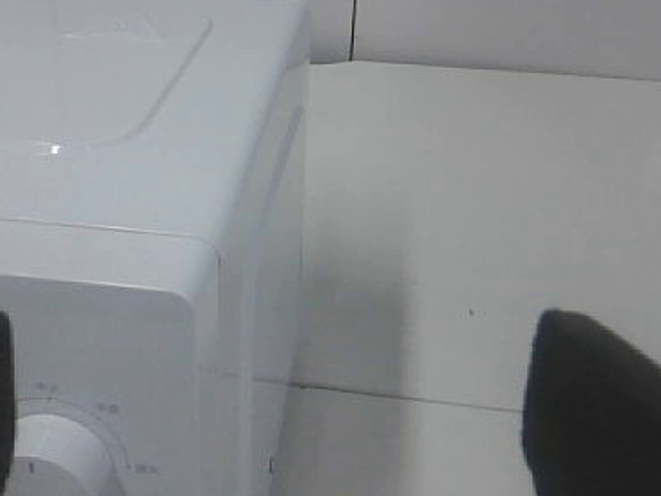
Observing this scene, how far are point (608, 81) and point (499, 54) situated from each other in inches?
5.23

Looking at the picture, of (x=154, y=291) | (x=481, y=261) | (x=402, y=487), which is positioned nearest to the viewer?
(x=154, y=291)

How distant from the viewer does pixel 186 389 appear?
0.278 m

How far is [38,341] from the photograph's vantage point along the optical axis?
0.272 metres

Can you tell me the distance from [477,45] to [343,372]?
0.553 m

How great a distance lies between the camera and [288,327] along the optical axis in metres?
0.545

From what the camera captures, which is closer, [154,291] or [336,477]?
[154,291]

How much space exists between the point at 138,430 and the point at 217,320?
0.042 m

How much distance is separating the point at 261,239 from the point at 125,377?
12.4 cm

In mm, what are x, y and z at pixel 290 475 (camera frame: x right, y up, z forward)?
(-24, -131, 538)

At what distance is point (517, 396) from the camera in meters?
0.603

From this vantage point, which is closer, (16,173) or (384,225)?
(16,173)

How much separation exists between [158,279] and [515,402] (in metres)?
0.385

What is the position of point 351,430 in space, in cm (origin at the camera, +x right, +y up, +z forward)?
(1.2, -11.2, 57.1)

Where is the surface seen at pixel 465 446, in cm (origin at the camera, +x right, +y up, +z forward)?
(8.1, -11.9, 56.7)

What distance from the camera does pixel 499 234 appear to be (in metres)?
0.767

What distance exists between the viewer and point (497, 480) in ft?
1.792

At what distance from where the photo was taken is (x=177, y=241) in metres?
0.283

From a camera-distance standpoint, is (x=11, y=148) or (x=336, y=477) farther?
(x=336, y=477)

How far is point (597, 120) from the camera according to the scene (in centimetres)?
96.6

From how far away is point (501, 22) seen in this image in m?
1.015

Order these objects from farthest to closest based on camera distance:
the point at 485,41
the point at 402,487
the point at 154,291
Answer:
the point at 485,41 → the point at 402,487 → the point at 154,291

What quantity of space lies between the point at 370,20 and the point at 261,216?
0.692m
